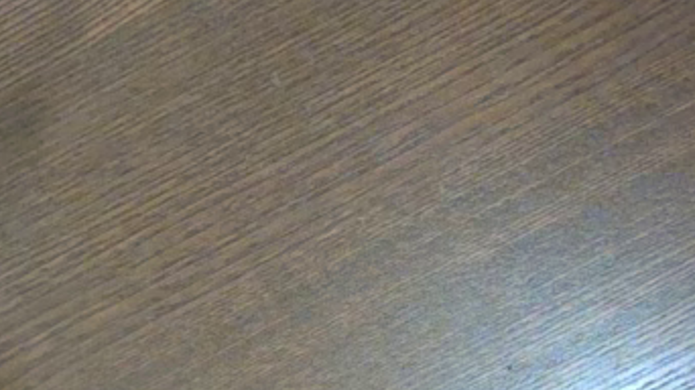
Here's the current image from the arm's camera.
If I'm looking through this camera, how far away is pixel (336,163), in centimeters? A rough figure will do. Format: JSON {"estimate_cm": 25}
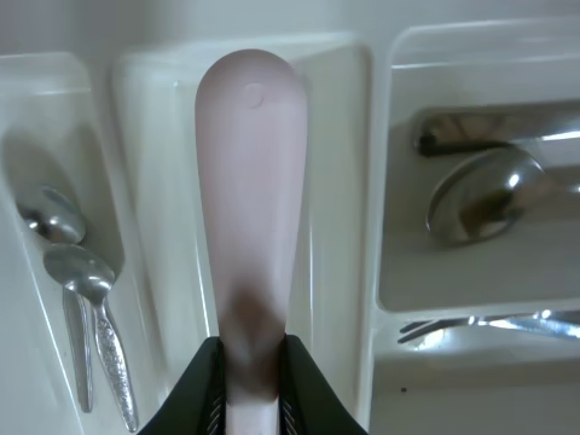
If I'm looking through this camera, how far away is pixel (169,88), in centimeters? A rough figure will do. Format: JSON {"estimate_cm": 16}
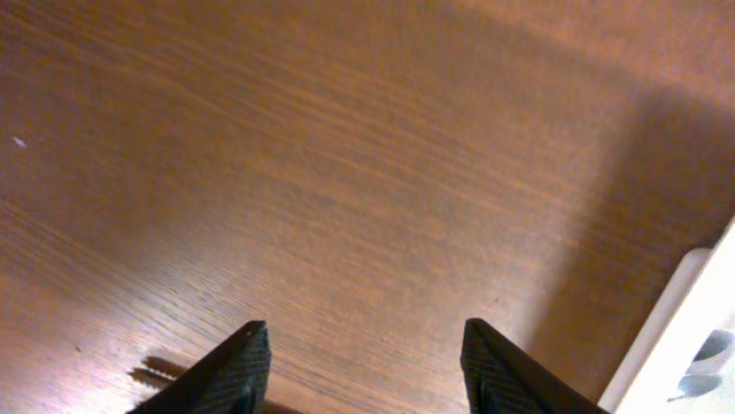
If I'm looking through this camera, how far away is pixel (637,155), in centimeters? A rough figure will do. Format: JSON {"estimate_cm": 21}
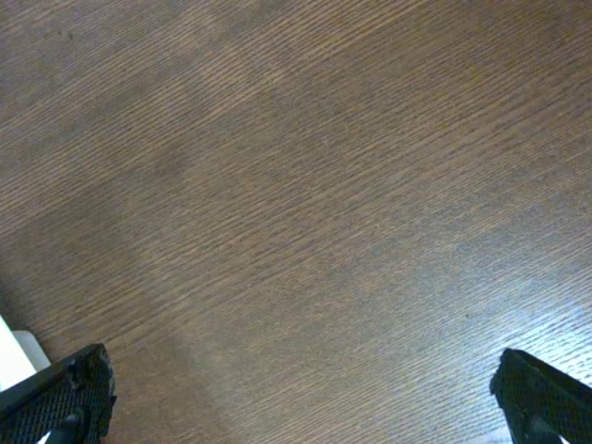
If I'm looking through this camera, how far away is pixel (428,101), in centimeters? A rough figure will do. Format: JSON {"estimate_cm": 24}
